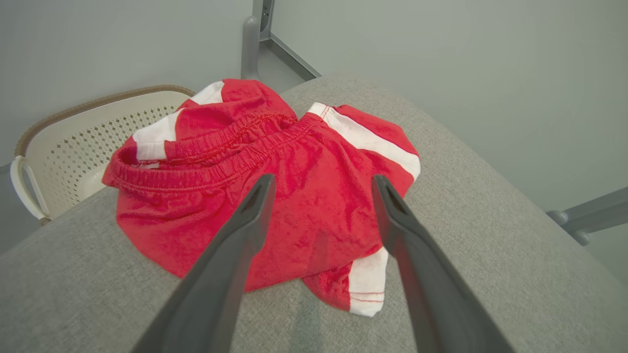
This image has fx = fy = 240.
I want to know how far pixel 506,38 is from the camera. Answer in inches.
17

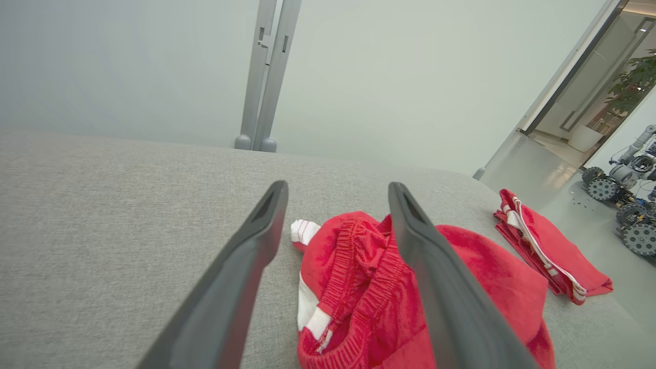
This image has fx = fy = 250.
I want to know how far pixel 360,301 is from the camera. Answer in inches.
7

